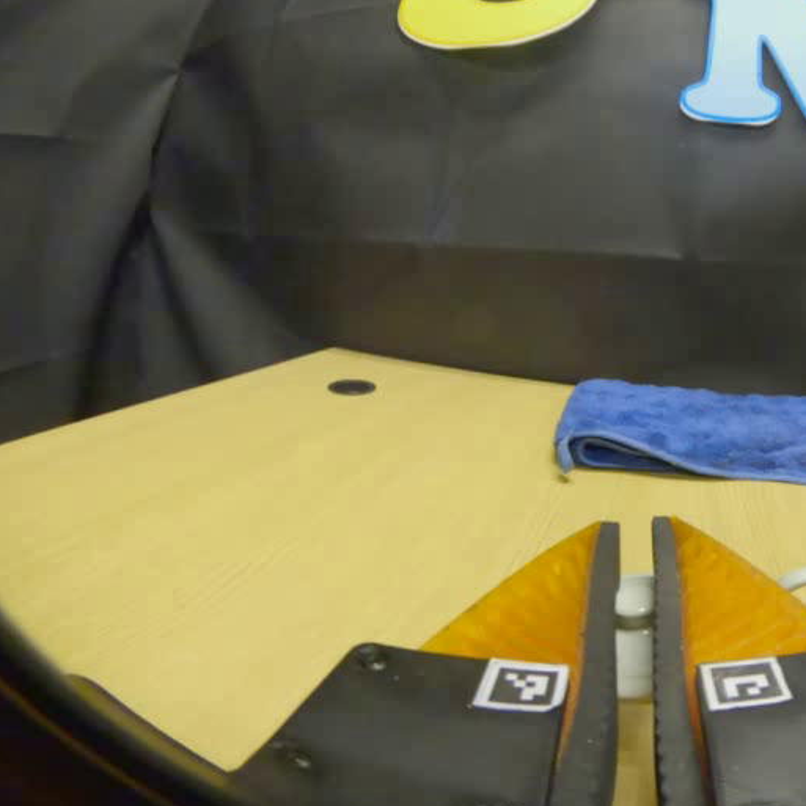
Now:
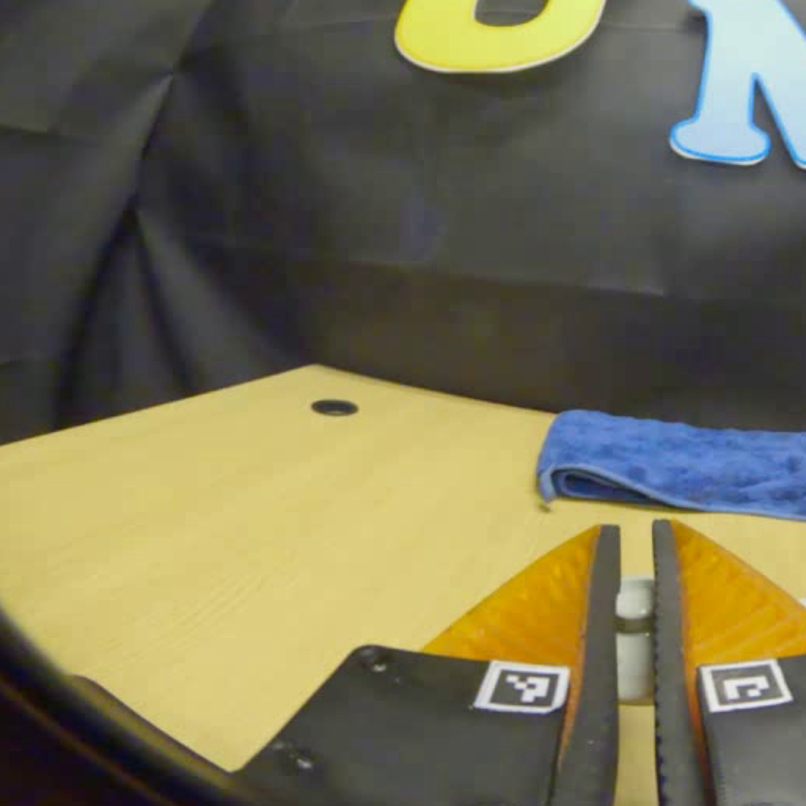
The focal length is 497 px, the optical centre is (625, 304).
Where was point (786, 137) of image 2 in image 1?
[797, 96]
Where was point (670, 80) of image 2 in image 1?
[676, 46]
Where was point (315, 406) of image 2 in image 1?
[331, 387]
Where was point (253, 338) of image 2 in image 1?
[271, 325]
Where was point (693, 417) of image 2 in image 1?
[718, 385]
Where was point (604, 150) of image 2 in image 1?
[614, 117]
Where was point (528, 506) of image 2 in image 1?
[546, 477]
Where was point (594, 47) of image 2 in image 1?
[598, 18]
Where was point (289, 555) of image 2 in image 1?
[298, 530]
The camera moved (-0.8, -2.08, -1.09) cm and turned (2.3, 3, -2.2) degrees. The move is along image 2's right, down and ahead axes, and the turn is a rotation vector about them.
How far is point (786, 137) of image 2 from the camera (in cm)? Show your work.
In image 1: (797, 96)
Lens distortion: too large to triangulate
Depth ≈ 60.3 cm
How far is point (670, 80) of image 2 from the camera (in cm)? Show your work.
In image 1: (676, 46)
Lens distortion: too large to triangulate
Depth ≈ 61.7 cm
